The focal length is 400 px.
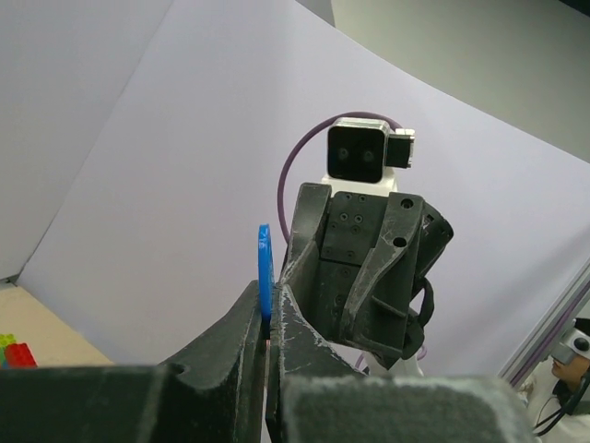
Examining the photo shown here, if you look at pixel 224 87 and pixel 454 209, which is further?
pixel 224 87

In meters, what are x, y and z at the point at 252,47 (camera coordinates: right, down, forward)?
(-0.094, -0.380, 0.867)

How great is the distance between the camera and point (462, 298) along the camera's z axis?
30.95 inches

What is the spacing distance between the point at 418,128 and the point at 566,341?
48.1 centimetres

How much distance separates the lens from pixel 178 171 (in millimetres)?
908

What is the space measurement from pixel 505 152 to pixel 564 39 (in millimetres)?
2486

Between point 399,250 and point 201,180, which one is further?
point 201,180

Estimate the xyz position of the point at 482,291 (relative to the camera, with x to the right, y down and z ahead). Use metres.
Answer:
(0.369, 0.137, 0.778)

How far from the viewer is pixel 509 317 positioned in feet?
2.52

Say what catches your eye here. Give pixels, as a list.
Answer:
- blue-headed key (265, 263)

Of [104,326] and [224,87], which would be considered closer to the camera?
[224,87]

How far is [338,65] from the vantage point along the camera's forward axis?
0.83 meters

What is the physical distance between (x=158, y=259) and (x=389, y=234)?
2.562ft

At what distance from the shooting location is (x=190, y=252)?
905 millimetres

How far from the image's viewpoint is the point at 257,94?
2.842 ft

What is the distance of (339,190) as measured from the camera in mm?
283

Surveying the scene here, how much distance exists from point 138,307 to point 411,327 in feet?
2.46

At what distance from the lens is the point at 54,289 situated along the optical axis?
979mm
